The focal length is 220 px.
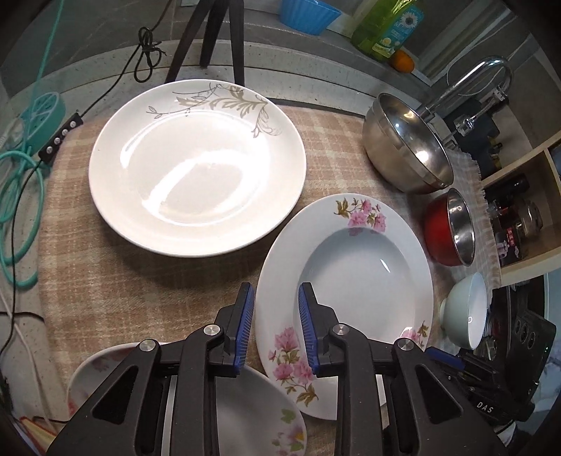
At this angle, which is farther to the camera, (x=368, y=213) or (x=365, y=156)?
(x=365, y=156)

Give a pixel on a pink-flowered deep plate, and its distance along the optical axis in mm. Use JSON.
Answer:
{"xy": [350, 270], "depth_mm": 183}

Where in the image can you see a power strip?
[59, 137]

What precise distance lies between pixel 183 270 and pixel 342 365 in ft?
0.401

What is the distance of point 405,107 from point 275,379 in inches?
13.97

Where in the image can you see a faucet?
(464, 81)

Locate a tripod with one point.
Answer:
(210, 38)

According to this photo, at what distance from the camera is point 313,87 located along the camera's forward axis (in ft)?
1.076

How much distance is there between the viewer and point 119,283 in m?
0.124

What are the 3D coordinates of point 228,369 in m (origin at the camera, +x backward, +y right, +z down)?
(-0.065, -0.017, 0.049)

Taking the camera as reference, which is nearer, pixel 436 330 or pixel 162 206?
pixel 162 206

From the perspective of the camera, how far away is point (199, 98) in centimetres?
18.0

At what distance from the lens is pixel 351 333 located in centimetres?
7.4

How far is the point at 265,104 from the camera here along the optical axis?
187 mm

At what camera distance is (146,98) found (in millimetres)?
149

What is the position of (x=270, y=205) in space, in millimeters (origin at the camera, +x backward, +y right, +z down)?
(-158, -5, -20)

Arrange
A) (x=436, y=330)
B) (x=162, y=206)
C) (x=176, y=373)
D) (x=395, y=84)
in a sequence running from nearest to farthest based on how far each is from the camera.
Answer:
(x=176, y=373) < (x=162, y=206) < (x=436, y=330) < (x=395, y=84)

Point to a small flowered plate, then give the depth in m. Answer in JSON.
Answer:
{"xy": [255, 410], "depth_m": 0.114}

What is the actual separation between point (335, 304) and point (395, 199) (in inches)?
6.54

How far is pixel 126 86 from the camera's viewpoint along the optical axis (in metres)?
0.204

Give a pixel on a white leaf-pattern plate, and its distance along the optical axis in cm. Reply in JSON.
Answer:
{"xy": [196, 161], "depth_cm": 17.2}

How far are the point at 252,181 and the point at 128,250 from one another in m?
0.117

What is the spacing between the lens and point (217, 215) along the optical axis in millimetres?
160
